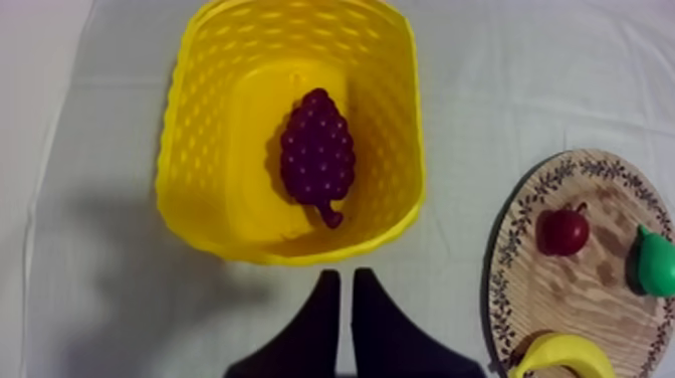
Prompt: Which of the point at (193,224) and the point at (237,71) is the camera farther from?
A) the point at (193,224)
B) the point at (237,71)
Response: B

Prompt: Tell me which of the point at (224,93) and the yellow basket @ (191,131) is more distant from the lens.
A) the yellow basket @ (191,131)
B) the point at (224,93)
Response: B

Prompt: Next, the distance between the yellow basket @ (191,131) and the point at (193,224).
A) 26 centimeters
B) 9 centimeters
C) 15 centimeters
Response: B

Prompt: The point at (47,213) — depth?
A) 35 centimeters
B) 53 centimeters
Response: A

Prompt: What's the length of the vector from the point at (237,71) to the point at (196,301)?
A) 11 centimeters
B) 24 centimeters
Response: B

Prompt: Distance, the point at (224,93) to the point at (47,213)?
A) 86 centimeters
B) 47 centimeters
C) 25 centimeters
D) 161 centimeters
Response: C

